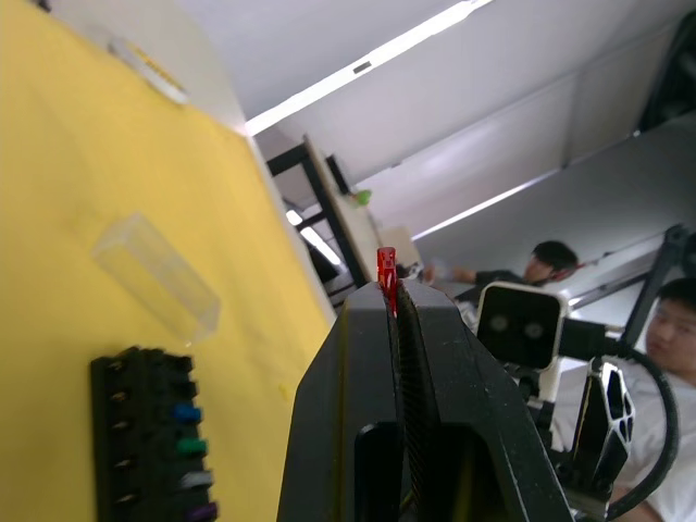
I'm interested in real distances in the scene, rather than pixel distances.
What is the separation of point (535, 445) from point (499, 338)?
0.653 ft

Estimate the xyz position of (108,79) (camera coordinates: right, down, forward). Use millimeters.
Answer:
(-201, -152, 358)

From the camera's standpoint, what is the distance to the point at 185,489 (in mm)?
190

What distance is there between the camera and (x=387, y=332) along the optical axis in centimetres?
7.3

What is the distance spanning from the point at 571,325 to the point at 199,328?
0.23m

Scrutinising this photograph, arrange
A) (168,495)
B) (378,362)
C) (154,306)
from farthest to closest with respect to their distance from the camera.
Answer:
(154,306)
(168,495)
(378,362)

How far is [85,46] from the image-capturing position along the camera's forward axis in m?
0.35

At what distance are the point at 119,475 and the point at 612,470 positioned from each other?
0.715 feet

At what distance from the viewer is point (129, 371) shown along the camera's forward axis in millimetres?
205

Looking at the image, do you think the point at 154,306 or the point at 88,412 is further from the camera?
the point at 154,306

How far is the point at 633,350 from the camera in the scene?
0.739 ft

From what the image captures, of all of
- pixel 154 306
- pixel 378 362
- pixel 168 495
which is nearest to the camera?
pixel 378 362

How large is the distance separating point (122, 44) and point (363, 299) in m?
0.46

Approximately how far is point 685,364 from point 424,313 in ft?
3.81

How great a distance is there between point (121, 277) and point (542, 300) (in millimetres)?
245

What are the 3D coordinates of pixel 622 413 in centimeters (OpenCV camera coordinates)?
(13.0, 7.2, 20.0)

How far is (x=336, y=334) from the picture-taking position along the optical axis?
0.07 metres

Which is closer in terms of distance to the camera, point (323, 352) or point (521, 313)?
point (323, 352)

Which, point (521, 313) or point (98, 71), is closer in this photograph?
point (521, 313)

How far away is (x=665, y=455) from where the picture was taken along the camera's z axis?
18.7 centimetres

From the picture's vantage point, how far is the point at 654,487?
0.602 feet

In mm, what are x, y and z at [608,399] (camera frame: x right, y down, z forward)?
(126, 67, 204)

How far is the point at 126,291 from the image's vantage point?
256 millimetres
